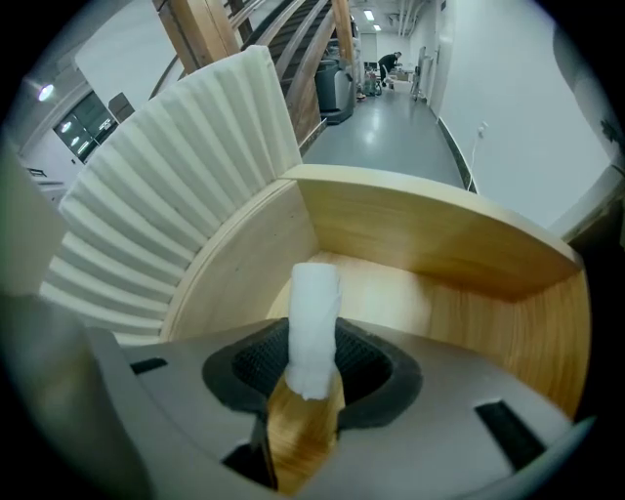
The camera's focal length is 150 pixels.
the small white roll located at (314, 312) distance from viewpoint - 9 cm.
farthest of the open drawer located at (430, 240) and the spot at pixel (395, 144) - The spot at pixel (395, 144).
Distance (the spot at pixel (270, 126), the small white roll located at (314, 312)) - 11 cm.
